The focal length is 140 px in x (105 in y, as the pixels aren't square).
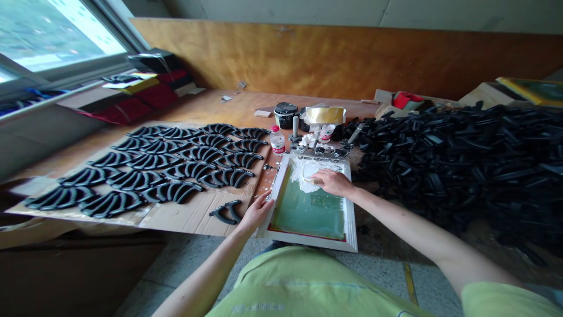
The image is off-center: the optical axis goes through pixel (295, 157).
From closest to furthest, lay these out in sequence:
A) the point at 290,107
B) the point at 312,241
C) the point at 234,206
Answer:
the point at 312,241, the point at 234,206, the point at 290,107

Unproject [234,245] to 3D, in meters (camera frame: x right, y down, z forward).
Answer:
(-0.130, 0.248, 0.292)

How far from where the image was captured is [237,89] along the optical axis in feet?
3.83

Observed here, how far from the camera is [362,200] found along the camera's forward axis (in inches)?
12.74

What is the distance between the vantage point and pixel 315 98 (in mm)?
1083

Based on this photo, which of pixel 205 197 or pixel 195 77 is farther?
pixel 195 77

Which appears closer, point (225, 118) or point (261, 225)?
point (261, 225)

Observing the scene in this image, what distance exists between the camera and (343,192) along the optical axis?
0.34 meters

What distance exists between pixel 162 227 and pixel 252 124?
28.66 inches

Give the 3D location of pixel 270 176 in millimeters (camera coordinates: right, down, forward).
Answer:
(-116, 112, 618)

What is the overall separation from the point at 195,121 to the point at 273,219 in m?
0.94

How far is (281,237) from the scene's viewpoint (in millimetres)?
353

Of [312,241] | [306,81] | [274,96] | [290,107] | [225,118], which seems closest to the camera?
[312,241]

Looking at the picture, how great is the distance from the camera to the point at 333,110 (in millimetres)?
351

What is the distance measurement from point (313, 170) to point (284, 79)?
1003 mm

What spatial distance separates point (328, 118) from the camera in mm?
358

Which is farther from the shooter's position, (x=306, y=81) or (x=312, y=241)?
(x=306, y=81)

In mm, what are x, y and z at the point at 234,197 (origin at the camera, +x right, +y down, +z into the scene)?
(-241, 204, 539)

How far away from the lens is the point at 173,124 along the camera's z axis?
2.736 feet

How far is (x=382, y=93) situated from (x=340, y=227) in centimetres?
96.8

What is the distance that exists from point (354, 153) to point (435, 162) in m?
0.31

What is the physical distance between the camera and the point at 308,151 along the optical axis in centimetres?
50.1

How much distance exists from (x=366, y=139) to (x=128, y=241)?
175.3 centimetres
